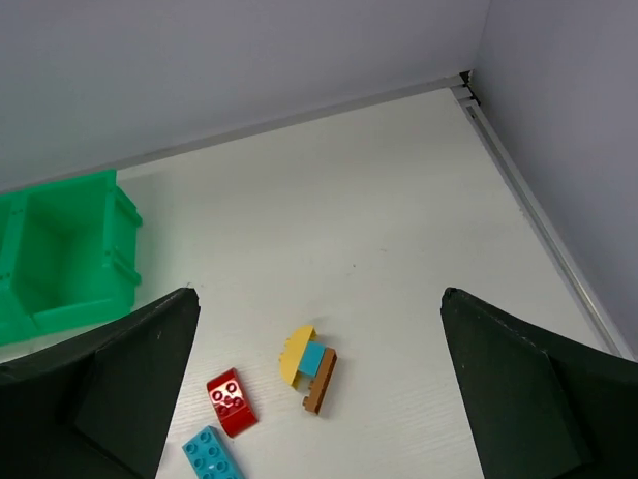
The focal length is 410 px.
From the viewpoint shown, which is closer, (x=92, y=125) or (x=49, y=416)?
(x=49, y=416)

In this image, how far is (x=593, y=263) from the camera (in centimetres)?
47.0

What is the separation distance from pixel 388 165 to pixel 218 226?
242 mm

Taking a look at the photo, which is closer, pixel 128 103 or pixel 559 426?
pixel 559 426

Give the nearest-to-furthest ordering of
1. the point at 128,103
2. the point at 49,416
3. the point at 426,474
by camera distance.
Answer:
the point at 49,416, the point at 426,474, the point at 128,103

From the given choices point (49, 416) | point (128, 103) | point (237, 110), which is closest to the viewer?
point (49, 416)

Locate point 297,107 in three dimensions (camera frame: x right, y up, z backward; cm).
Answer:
(-3.4, 20.5, -63.2)

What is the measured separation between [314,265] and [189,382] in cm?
19.1

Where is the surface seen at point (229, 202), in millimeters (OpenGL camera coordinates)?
(-122, 51, -555)

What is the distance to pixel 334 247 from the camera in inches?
19.72

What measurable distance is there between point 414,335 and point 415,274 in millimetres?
72

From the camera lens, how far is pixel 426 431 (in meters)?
0.39

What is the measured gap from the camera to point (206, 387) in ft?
1.42

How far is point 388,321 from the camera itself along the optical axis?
1.471ft

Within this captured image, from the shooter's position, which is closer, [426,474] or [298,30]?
[426,474]

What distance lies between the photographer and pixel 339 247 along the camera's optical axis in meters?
0.50

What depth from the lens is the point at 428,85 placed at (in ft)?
2.10

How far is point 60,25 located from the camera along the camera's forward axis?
1.476 feet

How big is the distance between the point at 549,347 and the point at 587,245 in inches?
18.53

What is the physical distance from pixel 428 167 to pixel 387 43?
0.19 m

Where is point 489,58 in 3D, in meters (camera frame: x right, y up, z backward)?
(0.247, 0.262, -0.587)

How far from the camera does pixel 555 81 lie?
18.28 inches

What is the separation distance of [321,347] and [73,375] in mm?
347
